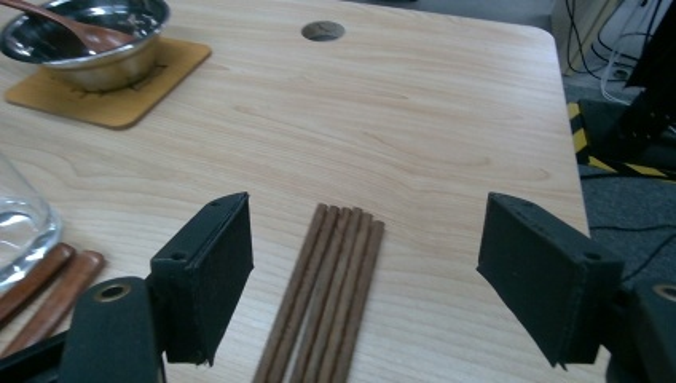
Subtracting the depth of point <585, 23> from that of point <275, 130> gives -0.954 m.
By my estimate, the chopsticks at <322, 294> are 0.189 m from the camera.
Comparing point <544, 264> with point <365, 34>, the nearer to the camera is point <544, 264>.
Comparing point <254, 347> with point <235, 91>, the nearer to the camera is point <254, 347>.
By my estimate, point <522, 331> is 0.182 m from the camera.
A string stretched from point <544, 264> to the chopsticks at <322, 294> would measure 0.133 m.
